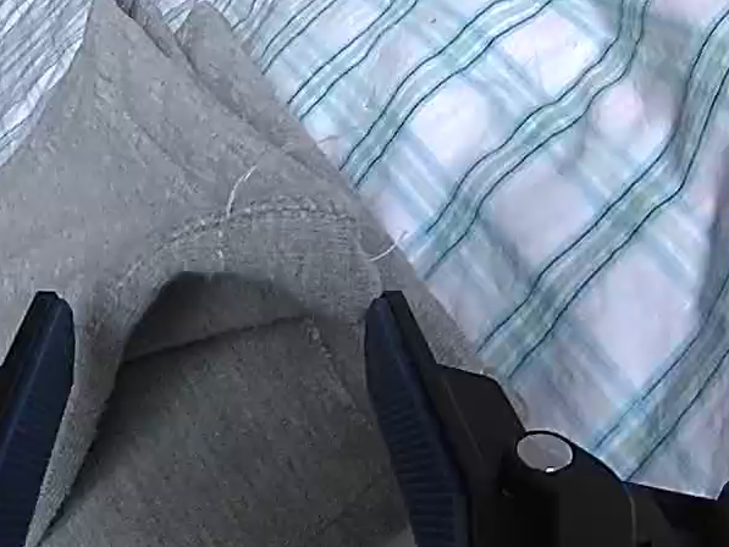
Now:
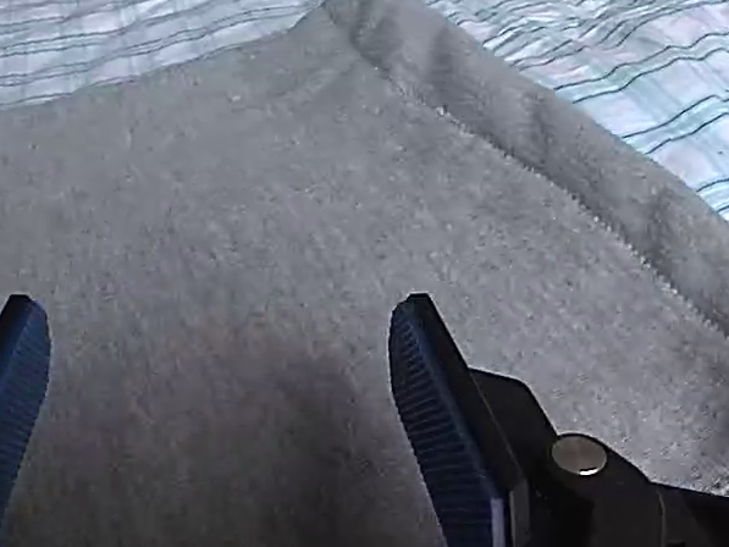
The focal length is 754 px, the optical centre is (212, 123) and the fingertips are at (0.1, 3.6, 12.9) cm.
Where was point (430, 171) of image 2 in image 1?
[124, 176]
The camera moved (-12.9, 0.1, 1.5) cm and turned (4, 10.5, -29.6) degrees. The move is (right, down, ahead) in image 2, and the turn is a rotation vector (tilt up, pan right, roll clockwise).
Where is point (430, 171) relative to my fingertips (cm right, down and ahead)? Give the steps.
Match in image 1: (124, 176)
Lens distortion: small
With the camera's turn undone = (124, 176) rotated by (-4, -10.5, 29.6) degrees = (-45, 141)
Parallax in x = -45 − 430 = -475 px
Pixels from centre = -45 − 212 = -257 px
Depth = (focal length × move right − pixels from centre × move ahead) / parallax = (754 × (-12.9) − (-257) × 1.5) / (-475) = (-9726.6 − (-385.5)) / (-475) = -9341.1 / (-475) = 19.7 cm
Right of the camera ≈ 5.9 cm
Down from the camera ≈ 1.3 cm
From the fingertips = (right, down, depth) − fingertips = (5.9, 1.3, 19.7) − (0.1, 3.6, 12.9) = (5.8, -2.3, 6.8) cm
Between the fingers? no
